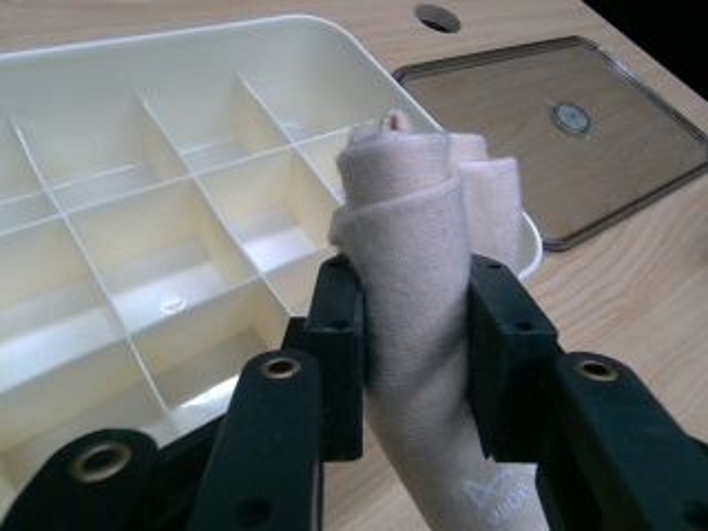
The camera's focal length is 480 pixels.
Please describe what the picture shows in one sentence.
A black gripper holds a rolled, pale pinkish-beige fabric item in front of a cream-colored box divided into compartments, with a transparent lid lying on the table behind it.
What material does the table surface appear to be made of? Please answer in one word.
Wood
please estimate depth for the spot at pixel (x=474, y=98)
Tell me briefly.
It's roughly 0.410 metres from the lens.
Is the rolled cloth located at (x=425, y=255) further back in the scene than the spot at pixel (x=67, y=25)?
nope
Find the distance between the rolled cloth located at (x=425, y=255) and the spot at pixel (x=319, y=195). Tell me briefly.
They're about 0.173 metres apart.
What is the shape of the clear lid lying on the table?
The lid is rectangular with rounded corners.
